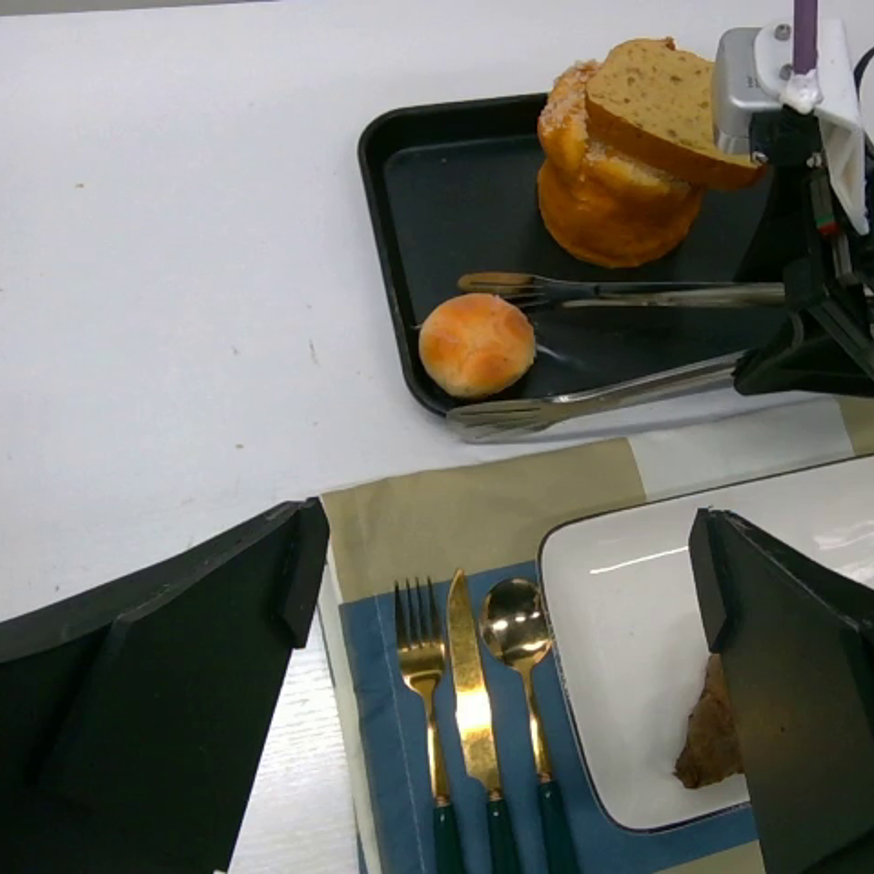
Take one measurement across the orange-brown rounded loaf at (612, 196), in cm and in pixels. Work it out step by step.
Actual span ≈ 12.0 cm
Endpoints: (543, 109), (661, 257)
Span in the image = √((661 − 543)² + (257 − 109)²) = 189 px
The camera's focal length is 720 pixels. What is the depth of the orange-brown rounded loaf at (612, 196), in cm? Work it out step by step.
Distance from the camera = focal length × actual span ÷ span in the image = 720 × 12.0 ÷ 189 = 45.7 cm
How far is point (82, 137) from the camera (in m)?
0.48
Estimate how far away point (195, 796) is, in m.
0.10
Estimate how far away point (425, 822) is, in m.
0.34
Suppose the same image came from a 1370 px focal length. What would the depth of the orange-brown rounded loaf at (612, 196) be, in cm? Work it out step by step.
Distance from the camera = focal length × actual span ÷ span in the image = 1370 × 12.0 ÷ 189 = 87.0 cm
